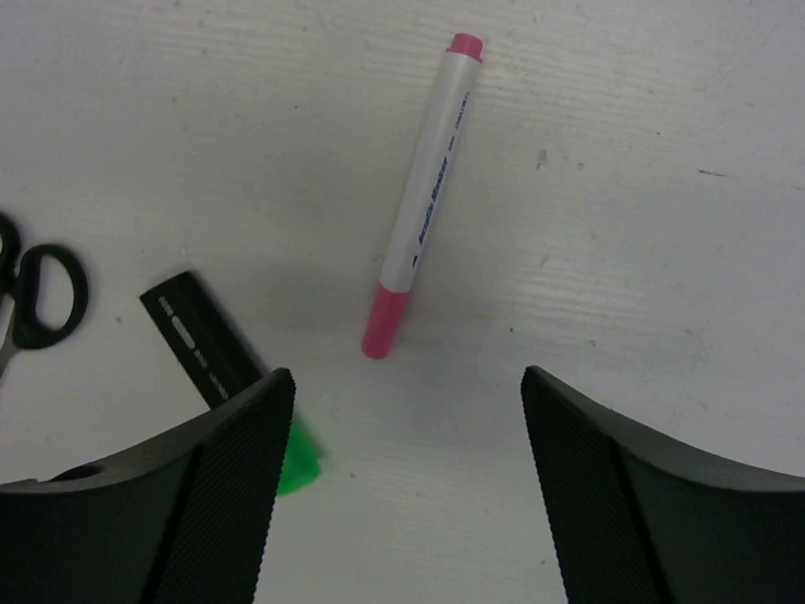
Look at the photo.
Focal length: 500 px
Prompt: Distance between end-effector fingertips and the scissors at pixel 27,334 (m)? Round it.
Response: Distance is 0.17 m.

